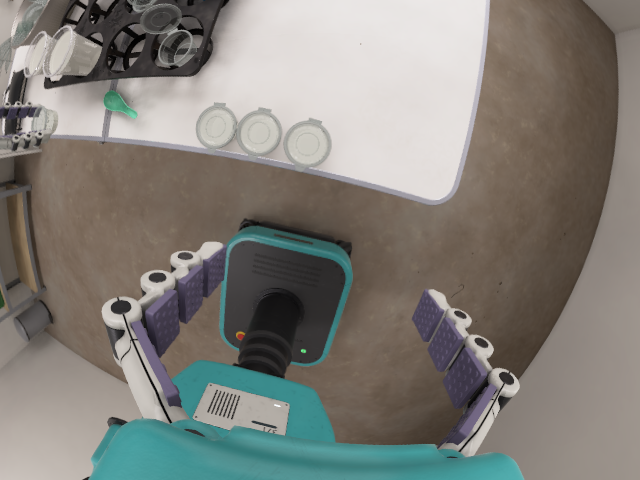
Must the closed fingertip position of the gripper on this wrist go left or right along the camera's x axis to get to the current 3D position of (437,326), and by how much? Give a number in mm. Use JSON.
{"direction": "right", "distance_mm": 61}

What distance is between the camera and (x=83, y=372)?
1.43 metres

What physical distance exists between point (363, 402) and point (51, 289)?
2564mm

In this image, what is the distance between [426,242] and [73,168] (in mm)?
1980

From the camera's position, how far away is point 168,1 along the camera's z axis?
0.23 meters

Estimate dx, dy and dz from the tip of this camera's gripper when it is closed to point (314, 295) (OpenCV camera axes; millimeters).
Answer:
(-23, 174, 787)

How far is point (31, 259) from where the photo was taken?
1.15 meters

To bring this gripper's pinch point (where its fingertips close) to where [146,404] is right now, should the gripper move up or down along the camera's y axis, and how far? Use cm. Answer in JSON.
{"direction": "down", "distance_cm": 1.6}

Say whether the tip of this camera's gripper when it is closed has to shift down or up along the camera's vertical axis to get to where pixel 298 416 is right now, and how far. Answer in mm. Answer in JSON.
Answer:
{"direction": "down", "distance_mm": 332}

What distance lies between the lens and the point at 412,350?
4.273 feet

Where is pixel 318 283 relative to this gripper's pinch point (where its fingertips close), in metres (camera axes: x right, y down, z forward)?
(-0.008, 0.127, 0.771)

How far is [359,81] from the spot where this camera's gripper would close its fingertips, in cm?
29.6

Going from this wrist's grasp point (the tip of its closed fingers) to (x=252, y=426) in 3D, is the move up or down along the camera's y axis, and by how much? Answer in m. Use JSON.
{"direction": "down", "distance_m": 0.320}

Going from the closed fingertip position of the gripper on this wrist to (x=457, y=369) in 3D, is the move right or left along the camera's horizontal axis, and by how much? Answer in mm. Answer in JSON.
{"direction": "right", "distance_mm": 57}

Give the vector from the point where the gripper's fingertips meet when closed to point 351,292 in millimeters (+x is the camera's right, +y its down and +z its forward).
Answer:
(143, 217, 1047)

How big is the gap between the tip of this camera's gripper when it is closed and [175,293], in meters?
0.08

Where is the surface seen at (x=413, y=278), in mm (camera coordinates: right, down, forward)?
(435, 179, 1164)

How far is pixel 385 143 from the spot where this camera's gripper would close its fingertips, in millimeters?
262

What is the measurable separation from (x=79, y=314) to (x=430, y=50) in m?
2.43

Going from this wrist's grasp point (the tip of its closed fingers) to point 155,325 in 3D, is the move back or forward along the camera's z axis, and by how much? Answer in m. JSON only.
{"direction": "back", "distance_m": 0.072}
